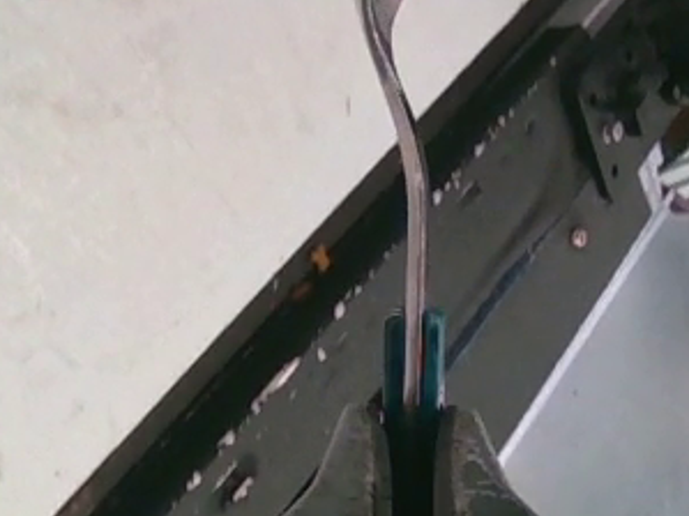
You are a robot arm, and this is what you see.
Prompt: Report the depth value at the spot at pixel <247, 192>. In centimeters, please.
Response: 32.5 centimeters.

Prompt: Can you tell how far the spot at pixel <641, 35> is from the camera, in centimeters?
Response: 48.2 centimeters.

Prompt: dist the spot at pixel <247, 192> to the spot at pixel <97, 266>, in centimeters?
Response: 5.8 centimeters.

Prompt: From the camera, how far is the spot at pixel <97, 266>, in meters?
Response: 0.288 meters.

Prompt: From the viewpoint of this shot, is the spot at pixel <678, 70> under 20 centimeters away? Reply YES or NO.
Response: NO.

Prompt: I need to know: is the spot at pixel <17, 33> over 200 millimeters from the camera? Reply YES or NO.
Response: YES.

